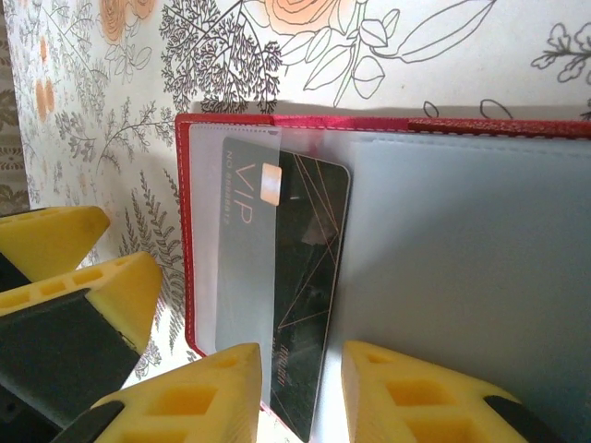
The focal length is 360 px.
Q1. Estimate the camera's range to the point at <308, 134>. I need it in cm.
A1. 10.0 cm

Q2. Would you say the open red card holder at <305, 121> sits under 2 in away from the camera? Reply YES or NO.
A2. NO

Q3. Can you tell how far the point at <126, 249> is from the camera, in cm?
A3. 22.8 cm

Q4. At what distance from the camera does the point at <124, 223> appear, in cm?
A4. 22.5 cm

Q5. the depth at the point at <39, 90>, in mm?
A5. 346 mm

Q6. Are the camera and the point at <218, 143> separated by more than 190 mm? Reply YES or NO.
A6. NO

